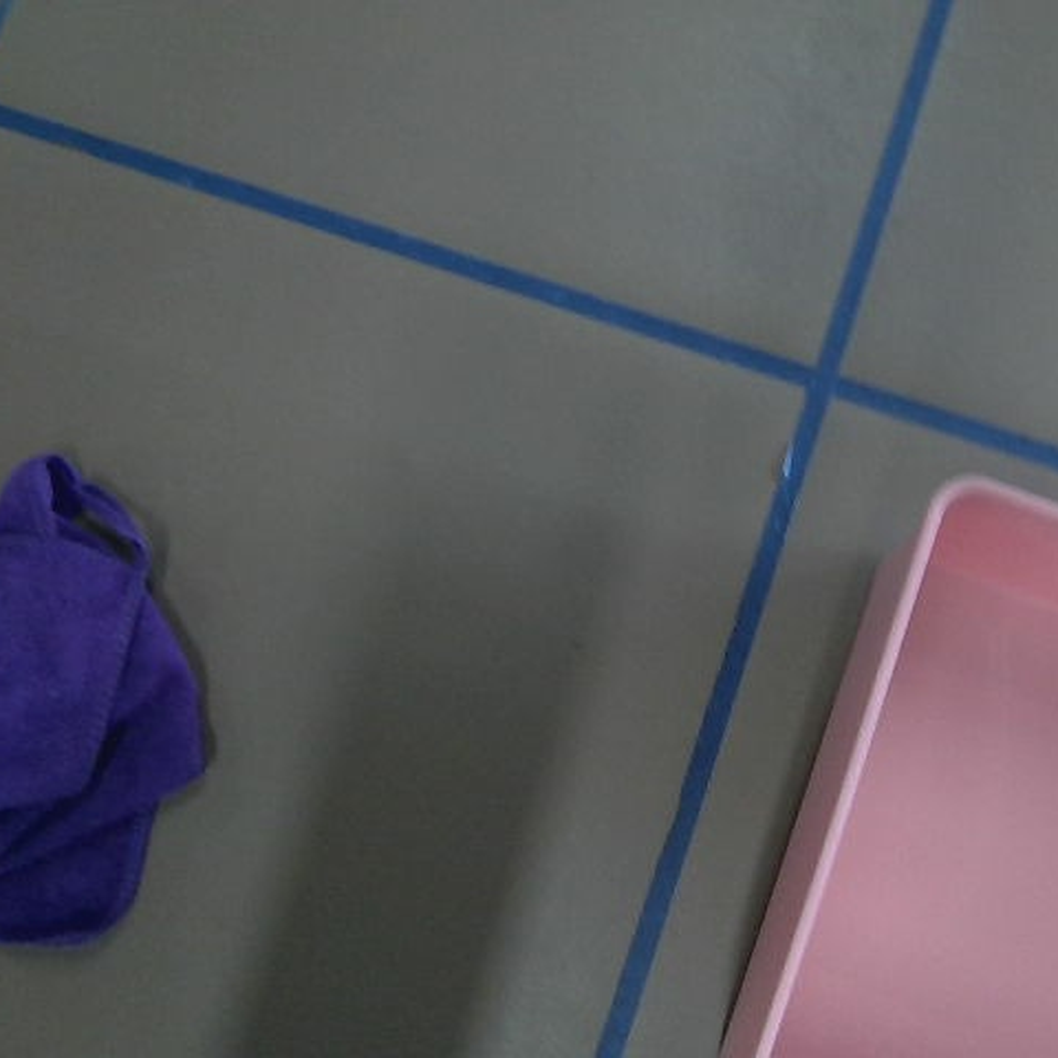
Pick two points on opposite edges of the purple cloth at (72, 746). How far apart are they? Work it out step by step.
Real size: about 19.1 cm
Opposite edges: (72, 468), (72, 942)
Size in pixels = 942 - 468 = 474 px
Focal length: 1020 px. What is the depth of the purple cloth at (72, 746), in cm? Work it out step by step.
Depth = focal length * real size / size in pixels = 1020 * 19.1 / 474 = 41.1 cm
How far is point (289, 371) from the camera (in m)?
0.438
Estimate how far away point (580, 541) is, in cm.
42.7
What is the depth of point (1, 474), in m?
0.432
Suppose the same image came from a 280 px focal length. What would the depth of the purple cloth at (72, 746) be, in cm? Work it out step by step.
Depth = focal length * real size / size in pixels = 280 * 19.1 / 474 = 11.3 cm
